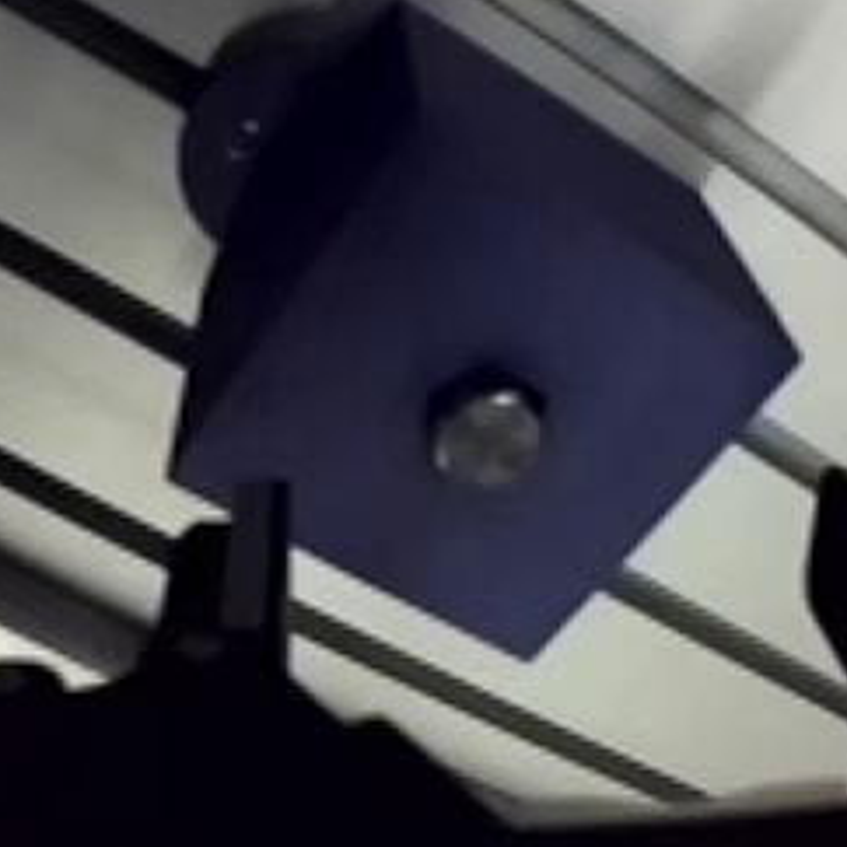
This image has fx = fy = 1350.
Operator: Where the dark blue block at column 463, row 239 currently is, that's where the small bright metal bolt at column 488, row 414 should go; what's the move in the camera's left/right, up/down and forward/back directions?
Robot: Left 0.5 cm, up 2.6 cm and back 1.0 cm.
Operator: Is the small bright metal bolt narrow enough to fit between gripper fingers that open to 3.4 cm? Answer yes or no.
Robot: Yes.
